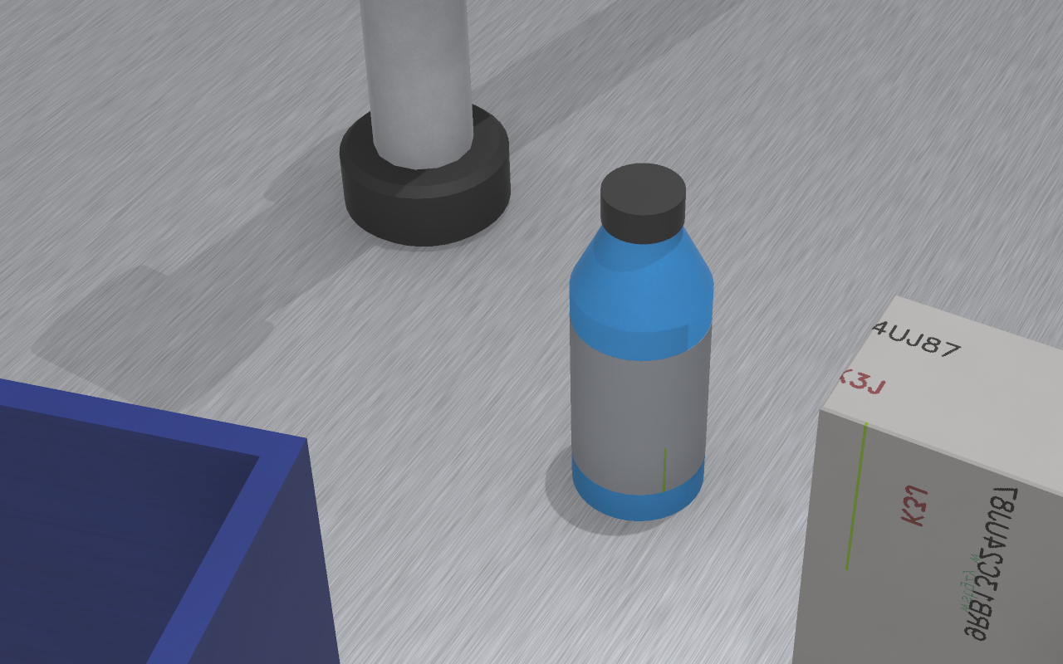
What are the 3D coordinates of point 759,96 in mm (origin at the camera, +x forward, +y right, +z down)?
(952, 115, -118)

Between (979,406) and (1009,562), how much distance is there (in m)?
0.048

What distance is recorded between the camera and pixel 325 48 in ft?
3.261

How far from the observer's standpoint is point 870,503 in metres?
0.583

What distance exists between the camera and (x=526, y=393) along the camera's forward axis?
795 mm

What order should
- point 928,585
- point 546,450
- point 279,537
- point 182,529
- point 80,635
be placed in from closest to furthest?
point 279,537 < point 182,529 < point 80,635 < point 928,585 < point 546,450

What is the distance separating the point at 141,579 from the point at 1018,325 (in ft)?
1.465

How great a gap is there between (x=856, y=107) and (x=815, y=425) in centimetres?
22.8

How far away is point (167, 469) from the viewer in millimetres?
477

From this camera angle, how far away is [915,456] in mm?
561

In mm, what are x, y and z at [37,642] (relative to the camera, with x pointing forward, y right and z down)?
(548, -143, 90)

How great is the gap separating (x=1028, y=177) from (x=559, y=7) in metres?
0.271

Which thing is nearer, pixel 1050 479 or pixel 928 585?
pixel 1050 479

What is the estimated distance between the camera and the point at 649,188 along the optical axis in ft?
2.178

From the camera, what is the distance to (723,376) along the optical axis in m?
0.800

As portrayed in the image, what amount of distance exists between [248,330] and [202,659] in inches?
16.31

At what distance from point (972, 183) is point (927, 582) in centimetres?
34.8

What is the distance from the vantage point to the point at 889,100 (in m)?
0.947

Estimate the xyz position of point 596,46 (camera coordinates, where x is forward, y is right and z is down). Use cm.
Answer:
(98.9, 3.4, -14.9)

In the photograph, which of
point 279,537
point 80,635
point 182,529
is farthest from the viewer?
point 80,635

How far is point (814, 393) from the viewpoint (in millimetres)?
791
